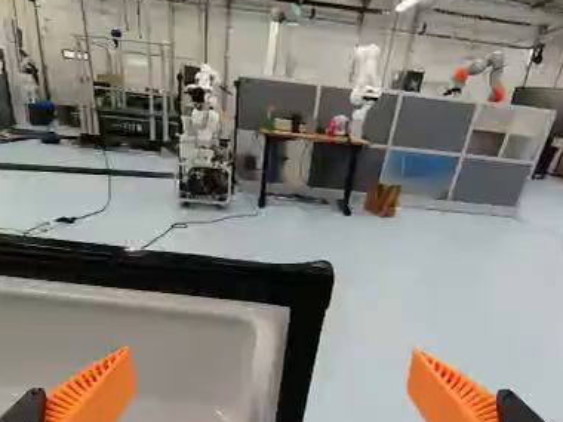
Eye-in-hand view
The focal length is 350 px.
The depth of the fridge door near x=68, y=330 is 309 millimetres.
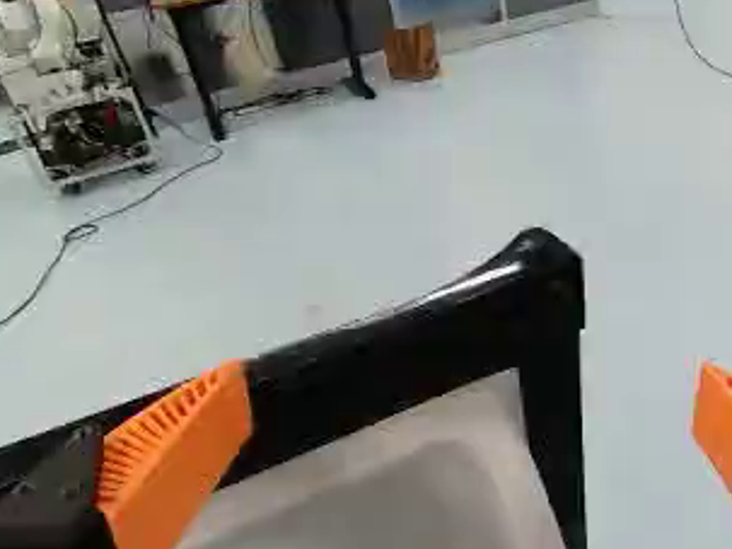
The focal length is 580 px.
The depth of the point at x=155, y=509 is 144 millimetres.
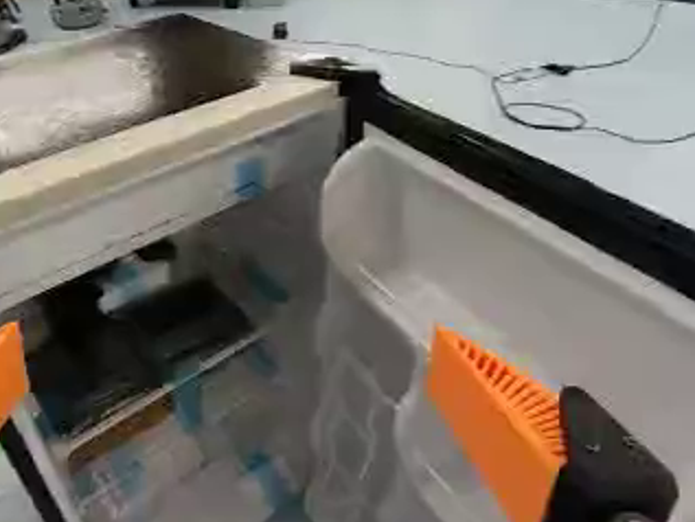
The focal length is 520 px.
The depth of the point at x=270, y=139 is 513 millimetres.
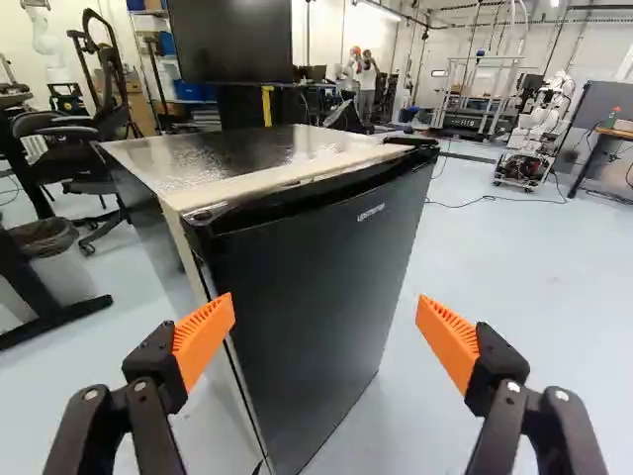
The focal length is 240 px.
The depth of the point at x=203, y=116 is 4117 millimetres.
